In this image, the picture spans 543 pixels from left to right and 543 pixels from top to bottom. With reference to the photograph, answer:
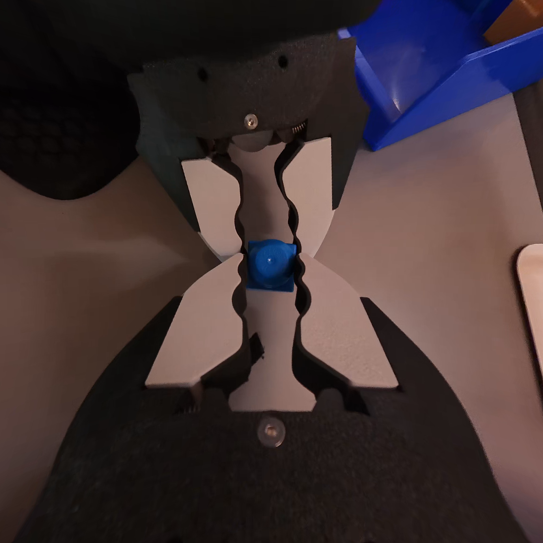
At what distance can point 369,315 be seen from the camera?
85mm

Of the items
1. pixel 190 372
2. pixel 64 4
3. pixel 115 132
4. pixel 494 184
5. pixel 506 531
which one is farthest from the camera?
pixel 494 184

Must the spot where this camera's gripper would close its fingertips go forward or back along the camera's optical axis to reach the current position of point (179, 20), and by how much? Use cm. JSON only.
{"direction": "back", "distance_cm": 10.1}

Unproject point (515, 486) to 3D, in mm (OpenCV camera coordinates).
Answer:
(212, 187, 198)

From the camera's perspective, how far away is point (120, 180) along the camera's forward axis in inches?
8.25

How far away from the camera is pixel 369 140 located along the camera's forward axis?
229 mm

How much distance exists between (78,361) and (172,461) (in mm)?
192

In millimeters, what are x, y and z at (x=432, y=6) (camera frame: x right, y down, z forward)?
(207, -341, 293)

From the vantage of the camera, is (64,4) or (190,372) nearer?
(190,372)

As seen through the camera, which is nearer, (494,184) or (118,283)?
(118,283)

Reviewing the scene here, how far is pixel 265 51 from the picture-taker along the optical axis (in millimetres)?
82

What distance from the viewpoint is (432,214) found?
0.239 meters

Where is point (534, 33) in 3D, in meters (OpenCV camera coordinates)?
(0.178, -0.161, 0.154)

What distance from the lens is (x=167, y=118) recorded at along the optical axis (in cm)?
9.7

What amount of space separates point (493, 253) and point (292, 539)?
311 mm

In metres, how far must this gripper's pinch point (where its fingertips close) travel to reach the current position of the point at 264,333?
0.083

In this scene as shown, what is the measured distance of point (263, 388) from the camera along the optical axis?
0.191m

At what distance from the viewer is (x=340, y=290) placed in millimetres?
97

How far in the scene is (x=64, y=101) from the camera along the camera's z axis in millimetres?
197

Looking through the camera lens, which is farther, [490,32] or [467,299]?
[490,32]

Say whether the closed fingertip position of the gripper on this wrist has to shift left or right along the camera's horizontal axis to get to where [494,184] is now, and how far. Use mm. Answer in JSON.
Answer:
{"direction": "right", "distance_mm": 248}

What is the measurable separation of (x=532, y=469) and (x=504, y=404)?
5.6 cm

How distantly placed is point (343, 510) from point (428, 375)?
0.043 metres

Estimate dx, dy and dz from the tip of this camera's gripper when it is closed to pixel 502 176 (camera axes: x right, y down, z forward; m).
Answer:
(0.261, -0.099, 0.113)

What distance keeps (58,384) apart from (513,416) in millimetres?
390

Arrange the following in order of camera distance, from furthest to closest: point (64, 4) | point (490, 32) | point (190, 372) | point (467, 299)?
point (490, 32)
point (467, 299)
point (64, 4)
point (190, 372)

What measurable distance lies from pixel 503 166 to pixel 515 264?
0.115 m
